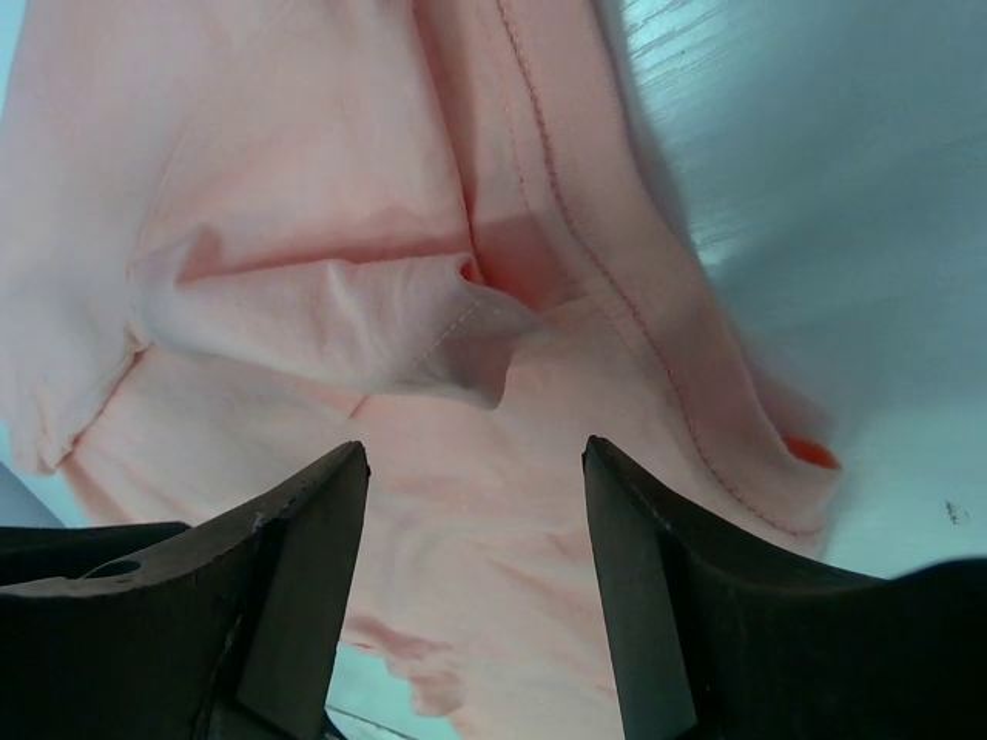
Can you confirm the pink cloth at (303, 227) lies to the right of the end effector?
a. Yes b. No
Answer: b.
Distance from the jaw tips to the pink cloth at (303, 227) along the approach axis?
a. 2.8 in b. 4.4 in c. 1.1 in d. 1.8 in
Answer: a.
